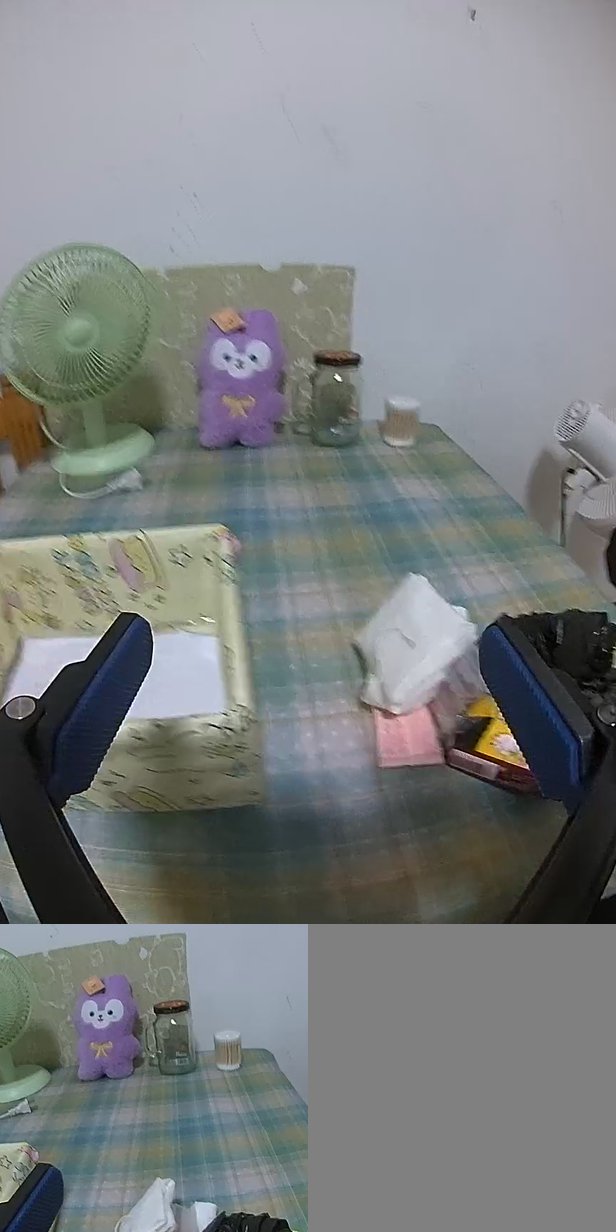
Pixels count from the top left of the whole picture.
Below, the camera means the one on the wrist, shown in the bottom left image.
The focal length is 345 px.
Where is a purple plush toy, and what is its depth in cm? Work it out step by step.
Pixel: (106, 1029)
Edge pixels: (76, 1030), (135, 1024)
Apparent span = sqrt((135 - 76)^2 + (1030 - 1024)^2) = 59 px
Physical span: about 12.7 cm
Depth = focal length * physical span / apparent span = 345 * 12.7 / 59 = 74.3 cm
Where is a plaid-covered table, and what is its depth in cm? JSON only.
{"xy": [198, 1124], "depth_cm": 51.8}
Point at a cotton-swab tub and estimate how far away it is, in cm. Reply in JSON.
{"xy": [228, 1051], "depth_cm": 68.3}
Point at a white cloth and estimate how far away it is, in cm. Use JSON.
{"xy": [145, 1230], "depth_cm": 24.7}
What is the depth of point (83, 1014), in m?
0.684
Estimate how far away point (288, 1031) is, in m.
0.803
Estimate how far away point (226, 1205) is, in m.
0.352
